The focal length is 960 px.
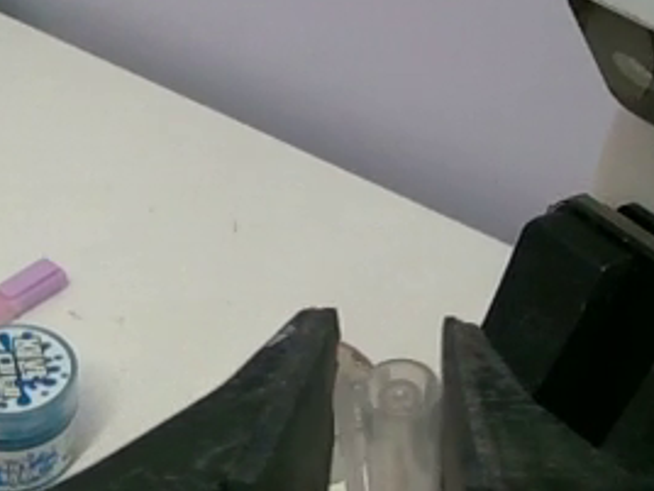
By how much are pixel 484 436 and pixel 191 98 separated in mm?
847

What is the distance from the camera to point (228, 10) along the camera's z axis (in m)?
0.845

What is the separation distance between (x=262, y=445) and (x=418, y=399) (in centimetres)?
4.5

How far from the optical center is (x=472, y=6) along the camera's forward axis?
0.743 metres

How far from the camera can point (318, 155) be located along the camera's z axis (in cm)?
88.7

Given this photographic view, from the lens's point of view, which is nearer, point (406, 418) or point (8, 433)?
point (406, 418)

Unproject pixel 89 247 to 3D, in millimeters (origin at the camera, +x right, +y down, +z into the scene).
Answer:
(-167, 1, 701)

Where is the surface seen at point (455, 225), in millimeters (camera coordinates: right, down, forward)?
(108, -17, 800)

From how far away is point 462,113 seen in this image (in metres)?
0.798

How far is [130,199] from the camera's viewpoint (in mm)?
748

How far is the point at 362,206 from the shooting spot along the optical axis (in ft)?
2.608

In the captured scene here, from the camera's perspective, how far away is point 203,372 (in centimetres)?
63.3

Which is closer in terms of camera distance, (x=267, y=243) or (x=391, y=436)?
(x=391, y=436)

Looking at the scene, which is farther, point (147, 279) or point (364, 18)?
point (364, 18)

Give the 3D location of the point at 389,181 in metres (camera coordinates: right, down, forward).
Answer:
(0.058, -0.058, 0.868)

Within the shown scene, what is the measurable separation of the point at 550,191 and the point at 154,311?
34.6cm

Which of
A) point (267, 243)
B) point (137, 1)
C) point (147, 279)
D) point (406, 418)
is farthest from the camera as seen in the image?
point (137, 1)

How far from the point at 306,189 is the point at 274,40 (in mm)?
142

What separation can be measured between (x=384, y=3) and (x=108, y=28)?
0.285m

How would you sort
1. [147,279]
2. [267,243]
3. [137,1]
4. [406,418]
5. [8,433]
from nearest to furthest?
[406,418] → [8,433] → [147,279] → [267,243] → [137,1]

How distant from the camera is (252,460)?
3.58 inches

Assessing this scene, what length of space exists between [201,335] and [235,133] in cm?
24.0

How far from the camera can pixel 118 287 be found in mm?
677
